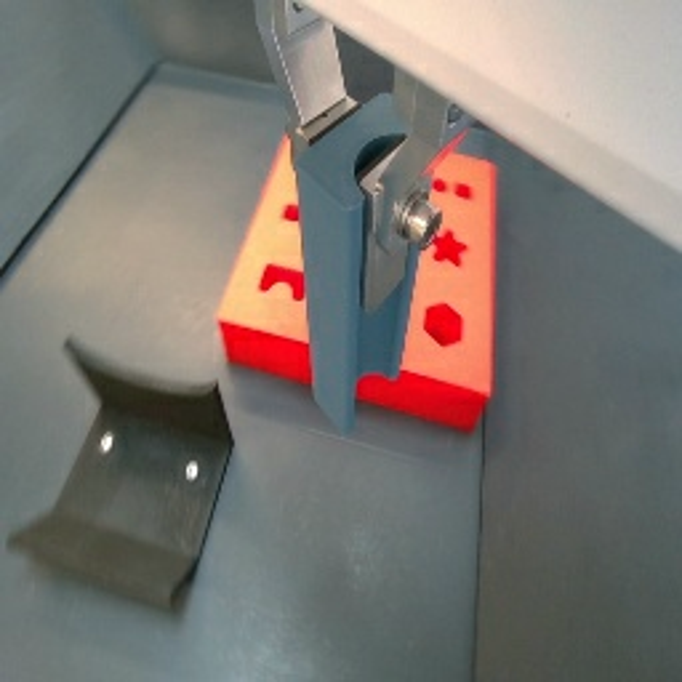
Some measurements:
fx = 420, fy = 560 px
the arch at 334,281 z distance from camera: 14.1 centimetres.
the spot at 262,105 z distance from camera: 57.6 centimetres.
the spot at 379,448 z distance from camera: 35.6 centimetres.
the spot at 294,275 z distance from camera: 37.7 centimetres.
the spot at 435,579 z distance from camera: 31.1 centimetres.
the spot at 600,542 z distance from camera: 25.5 centimetres.
